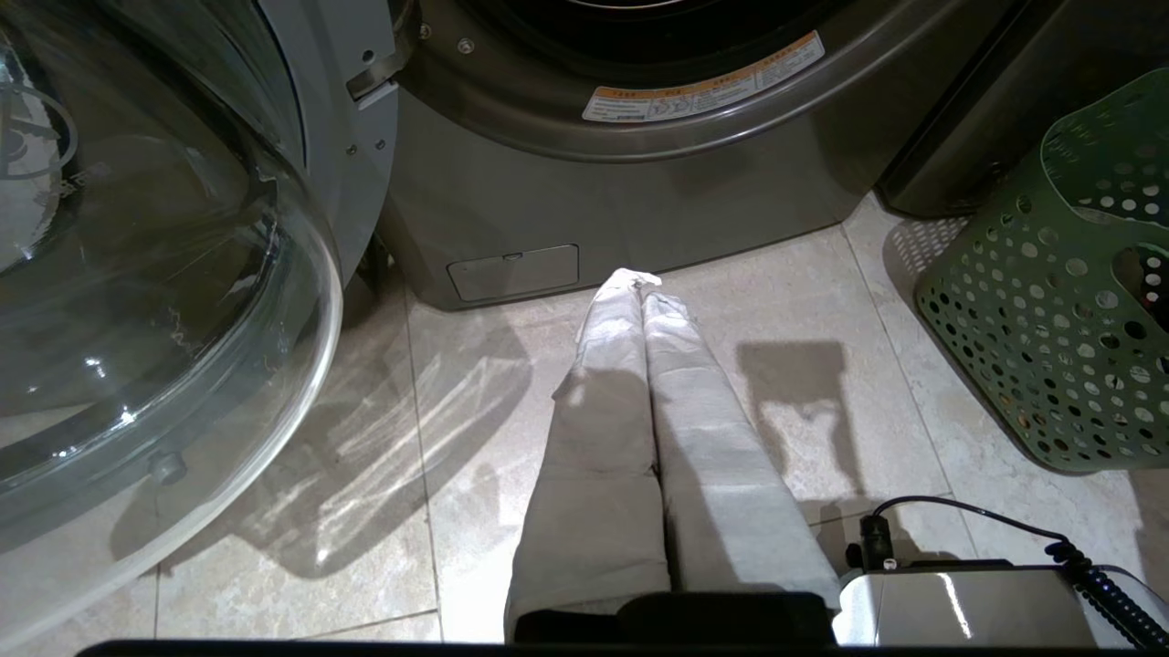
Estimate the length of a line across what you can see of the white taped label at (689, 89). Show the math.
Real size ≈ 23.7 cm
Opposite edges: (582, 117), (823, 55)
Apparent size = sqrt((823 - 582)^2 + (117 - 55)^2) = 249 px
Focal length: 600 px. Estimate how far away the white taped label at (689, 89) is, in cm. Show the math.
Depth = focal length * real size / apparent size = 600 * 23.7 / 249 = 57.1 cm
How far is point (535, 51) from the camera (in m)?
0.48
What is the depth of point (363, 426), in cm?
77.5
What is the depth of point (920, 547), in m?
0.72
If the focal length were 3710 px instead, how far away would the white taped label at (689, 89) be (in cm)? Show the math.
Depth = focal length * real size / apparent size = 3710 * 23.7 / 249 = 353.1 cm
